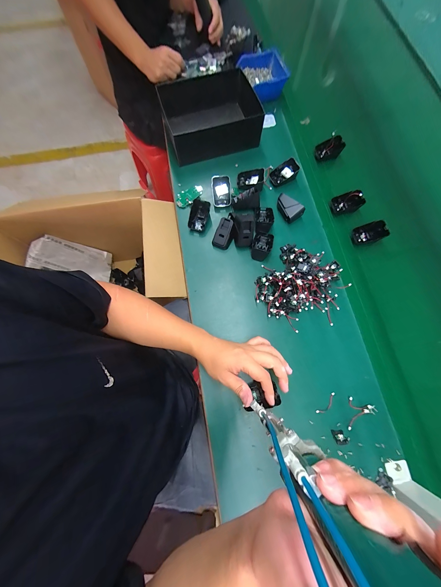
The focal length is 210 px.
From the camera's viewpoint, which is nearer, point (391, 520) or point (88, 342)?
point (391, 520)

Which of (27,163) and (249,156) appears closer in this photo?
(249,156)

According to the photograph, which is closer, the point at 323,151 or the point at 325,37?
the point at 323,151

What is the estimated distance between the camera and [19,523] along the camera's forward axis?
0.536 feet

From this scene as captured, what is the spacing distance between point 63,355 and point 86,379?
0.04 meters

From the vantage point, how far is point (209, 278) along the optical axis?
19.28 inches

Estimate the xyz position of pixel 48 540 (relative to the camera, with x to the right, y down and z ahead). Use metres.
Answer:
(-0.139, 0.201, 0.172)

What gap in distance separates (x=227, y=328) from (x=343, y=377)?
25.2cm

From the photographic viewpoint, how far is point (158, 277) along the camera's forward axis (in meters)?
0.63

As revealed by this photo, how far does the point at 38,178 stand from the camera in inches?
48.22

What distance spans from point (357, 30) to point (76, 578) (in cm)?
207.4

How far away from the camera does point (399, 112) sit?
64.1 cm

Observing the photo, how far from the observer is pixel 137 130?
813 mm

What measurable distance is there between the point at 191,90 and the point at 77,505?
827 mm

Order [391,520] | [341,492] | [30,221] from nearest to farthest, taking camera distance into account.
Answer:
[391,520] < [341,492] < [30,221]

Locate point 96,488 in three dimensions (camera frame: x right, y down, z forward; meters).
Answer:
(-0.131, 0.206, 0.223)

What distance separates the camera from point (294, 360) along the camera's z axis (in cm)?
43.1

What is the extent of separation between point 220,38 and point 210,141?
447 millimetres

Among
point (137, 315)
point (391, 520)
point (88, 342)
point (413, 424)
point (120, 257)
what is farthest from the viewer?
point (120, 257)

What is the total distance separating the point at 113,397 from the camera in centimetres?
28.7

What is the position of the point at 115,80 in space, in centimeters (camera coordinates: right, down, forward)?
(-33.3, -67.4, 66.9)

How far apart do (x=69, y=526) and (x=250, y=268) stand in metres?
0.46

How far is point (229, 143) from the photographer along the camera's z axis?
0.56m
